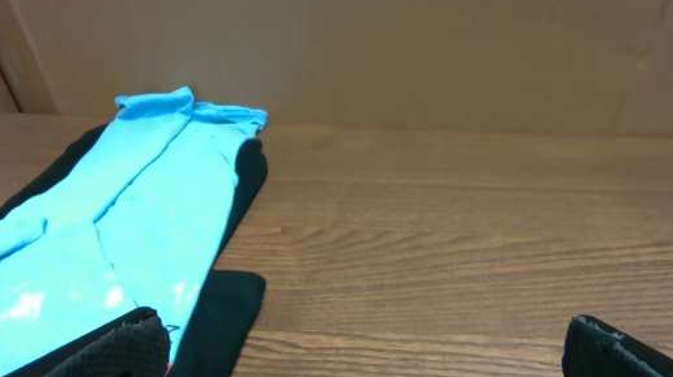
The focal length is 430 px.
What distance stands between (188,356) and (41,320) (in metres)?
0.10

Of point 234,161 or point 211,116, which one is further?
point 211,116

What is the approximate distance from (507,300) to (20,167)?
1.780ft

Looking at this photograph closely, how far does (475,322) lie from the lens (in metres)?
0.31

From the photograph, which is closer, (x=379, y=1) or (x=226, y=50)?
(x=379, y=1)

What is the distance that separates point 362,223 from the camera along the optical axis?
0.41m

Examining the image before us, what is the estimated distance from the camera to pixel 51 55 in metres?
0.60

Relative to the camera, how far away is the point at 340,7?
523 millimetres

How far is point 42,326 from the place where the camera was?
290 millimetres

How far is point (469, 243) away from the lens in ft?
1.26

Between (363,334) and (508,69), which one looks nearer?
(363,334)

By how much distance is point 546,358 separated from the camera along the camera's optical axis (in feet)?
0.92

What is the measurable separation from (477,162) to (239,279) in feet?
1.08

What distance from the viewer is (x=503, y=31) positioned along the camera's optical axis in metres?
0.52

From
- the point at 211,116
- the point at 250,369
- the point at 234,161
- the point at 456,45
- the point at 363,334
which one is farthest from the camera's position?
the point at 211,116

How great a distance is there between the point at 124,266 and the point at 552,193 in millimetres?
423

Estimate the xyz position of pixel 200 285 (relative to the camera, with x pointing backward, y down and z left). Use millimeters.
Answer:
(-329, 73, 102)

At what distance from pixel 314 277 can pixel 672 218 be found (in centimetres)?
37.2

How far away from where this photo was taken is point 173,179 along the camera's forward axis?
0.46 metres

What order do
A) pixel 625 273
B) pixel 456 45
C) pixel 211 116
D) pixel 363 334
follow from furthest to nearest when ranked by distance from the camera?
pixel 211 116
pixel 456 45
pixel 625 273
pixel 363 334

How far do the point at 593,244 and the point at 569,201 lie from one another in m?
0.07

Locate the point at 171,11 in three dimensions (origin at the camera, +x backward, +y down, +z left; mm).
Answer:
(-547, -225, 207)

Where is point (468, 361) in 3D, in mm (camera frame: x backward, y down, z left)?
(-278, 116, -88)
